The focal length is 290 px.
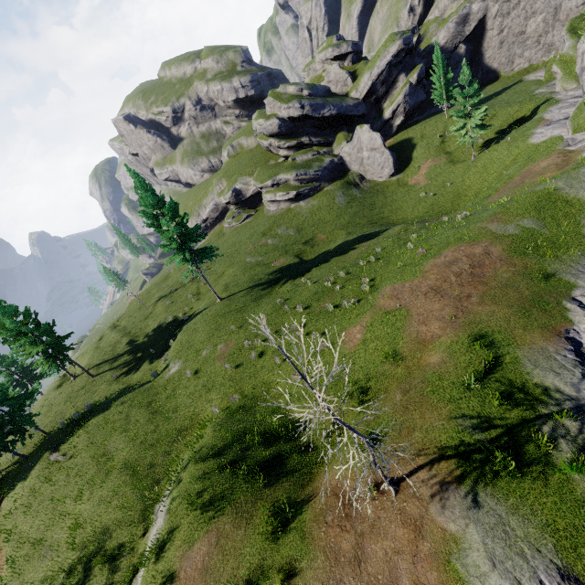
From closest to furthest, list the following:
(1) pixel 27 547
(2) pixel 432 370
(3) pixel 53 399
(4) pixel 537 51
(2) pixel 432 370, (1) pixel 27 547, (3) pixel 53 399, (4) pixel 537 51

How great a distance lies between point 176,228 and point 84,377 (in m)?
22.8

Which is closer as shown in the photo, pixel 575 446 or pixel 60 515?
pixel 575 446

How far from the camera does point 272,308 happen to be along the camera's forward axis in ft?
86.7

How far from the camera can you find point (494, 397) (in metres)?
11.2

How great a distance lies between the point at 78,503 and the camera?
707 inches

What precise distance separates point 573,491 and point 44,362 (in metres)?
39.8

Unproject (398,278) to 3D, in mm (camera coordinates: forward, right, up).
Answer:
(20172, 7344, 977)

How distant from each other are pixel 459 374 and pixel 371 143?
142ft

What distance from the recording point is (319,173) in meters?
48.0

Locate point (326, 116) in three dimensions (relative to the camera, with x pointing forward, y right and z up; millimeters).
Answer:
(47781, 5599, 28743)

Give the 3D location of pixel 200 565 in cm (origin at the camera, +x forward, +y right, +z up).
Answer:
(1080, -339, -1008)

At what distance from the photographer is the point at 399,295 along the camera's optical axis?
18375mm

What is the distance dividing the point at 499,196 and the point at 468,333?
1877cm

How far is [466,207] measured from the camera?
29797 millimetres

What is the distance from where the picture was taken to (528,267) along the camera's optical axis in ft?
53.5

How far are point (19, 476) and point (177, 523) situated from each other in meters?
20.1

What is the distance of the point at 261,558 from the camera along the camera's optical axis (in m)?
10.2

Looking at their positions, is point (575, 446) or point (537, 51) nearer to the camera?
point (575, 446)

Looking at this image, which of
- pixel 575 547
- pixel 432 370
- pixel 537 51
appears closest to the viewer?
pixel 575 547

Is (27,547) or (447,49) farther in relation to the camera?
(447,49)

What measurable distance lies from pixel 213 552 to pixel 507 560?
31.6 feet

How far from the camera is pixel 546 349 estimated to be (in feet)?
39.4
